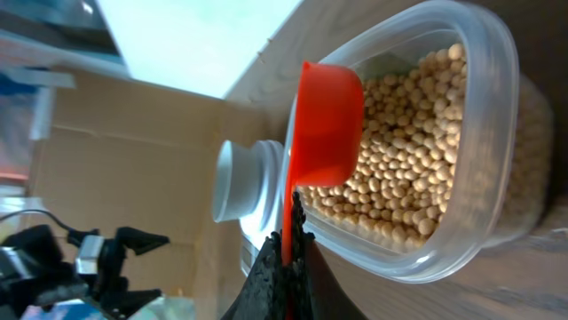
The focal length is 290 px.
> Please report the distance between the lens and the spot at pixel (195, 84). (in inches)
Roughly 42 in
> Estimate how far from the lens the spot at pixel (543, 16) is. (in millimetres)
Roughly 142 mm
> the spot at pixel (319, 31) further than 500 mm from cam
No
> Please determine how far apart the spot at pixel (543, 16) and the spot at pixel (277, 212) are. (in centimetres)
Roughly 30 cm
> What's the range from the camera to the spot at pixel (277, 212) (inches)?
Roughly 15 in
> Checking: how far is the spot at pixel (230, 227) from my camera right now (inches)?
Roughly 28 in
